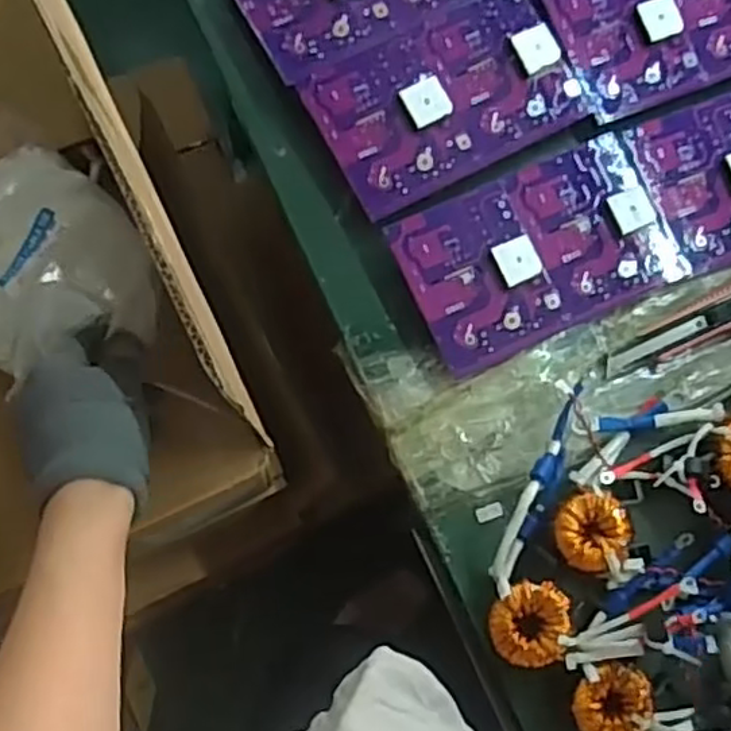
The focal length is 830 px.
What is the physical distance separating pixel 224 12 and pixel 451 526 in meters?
0.444

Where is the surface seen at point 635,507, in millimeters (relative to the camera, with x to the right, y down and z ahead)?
(207, 109, 611)

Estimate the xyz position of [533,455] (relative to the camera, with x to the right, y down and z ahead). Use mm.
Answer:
(130, 70, 624)

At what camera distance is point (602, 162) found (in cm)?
64.4

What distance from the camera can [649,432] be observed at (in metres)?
0.618

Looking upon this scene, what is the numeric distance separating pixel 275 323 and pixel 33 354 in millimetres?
720

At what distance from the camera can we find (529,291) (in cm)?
62.5

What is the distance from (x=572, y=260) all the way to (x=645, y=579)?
243mm

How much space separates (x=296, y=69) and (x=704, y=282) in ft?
1.155

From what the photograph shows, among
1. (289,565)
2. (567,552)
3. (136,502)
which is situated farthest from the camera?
(289,565)

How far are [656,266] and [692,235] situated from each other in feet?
0.134

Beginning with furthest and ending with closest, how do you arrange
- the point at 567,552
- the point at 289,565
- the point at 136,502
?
the point at 289,565 > the point at 567,552 > the point at 136,502

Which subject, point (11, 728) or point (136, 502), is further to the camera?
point (136, 502)

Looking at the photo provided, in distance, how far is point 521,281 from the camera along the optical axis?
619 mm

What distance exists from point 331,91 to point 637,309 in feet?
0.945

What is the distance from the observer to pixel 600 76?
0.660 metres

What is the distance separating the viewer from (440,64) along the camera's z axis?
667 mm

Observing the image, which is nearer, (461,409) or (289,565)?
(461,409)

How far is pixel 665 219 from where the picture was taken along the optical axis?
63.9 cm

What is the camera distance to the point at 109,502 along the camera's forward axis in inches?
17.90

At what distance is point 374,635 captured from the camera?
4.094ft

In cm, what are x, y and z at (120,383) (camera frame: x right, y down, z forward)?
(-14.0, 1.3, 49.9)

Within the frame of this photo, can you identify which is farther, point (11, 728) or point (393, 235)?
point (393, 235)
